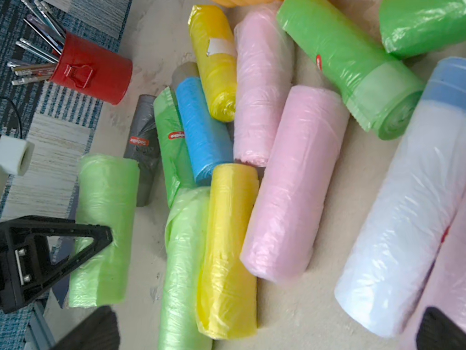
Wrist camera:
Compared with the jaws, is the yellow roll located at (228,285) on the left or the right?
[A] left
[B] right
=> A
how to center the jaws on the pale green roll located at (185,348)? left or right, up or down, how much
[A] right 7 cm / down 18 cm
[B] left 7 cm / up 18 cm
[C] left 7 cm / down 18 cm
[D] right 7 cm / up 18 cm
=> C
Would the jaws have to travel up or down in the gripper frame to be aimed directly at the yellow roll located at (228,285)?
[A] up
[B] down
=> B
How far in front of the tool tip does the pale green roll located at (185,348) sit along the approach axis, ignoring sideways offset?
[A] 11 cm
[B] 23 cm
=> A
